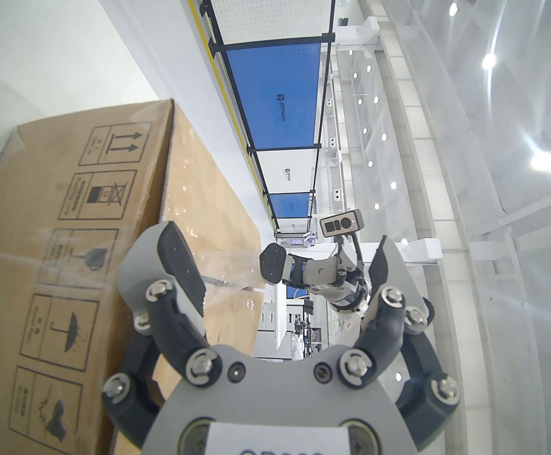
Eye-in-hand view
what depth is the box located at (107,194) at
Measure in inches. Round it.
5in.

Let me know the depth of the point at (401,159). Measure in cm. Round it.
598cm.

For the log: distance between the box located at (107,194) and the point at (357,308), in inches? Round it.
13in.

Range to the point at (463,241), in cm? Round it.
472cm.

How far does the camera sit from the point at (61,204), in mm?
121mm.

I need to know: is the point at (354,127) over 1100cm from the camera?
Nope.

